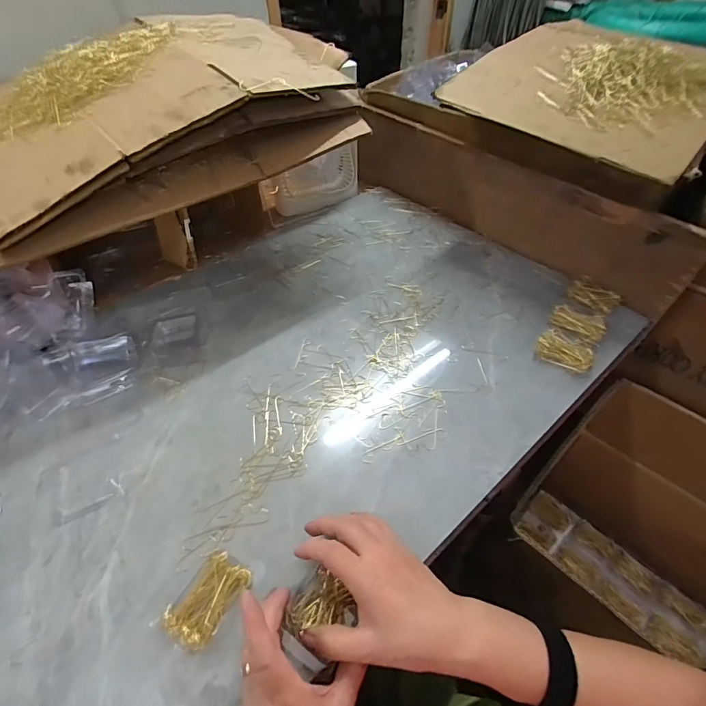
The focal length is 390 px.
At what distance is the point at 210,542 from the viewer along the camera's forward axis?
39.2 cm

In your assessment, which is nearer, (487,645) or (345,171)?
(487,645)

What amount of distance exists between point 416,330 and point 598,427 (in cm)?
42.2

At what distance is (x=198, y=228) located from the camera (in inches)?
29.78

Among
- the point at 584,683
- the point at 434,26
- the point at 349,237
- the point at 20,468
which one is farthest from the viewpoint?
the point at 434,26

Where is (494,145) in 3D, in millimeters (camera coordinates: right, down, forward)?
(236, -346, 650)

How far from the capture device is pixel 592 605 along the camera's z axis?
0.429 m

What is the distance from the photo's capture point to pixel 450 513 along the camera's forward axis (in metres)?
0.407

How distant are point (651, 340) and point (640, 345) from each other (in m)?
0.025

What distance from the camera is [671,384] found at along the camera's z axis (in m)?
0.689

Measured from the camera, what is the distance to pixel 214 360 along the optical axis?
55.0 cm

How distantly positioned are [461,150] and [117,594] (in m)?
0.805

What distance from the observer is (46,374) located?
51.3 centimetres

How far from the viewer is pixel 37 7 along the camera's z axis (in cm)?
64.1

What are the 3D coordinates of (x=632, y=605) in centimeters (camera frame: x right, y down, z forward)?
(53.4, 48.2, 74.4)

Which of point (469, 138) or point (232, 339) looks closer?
point (232, 339)

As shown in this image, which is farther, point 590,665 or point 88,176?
point 88,176

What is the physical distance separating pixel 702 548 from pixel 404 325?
0.658m

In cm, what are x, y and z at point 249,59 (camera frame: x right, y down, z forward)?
(-14.8, -41.9, 55.6)

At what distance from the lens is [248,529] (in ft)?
1.314

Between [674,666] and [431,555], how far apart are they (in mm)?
195

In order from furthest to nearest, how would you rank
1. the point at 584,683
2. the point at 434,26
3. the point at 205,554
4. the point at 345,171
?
the point at 434,26 > the point at 345,171 > the point at 205,554 > the point at 584,683

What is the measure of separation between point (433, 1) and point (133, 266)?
1.398 meters
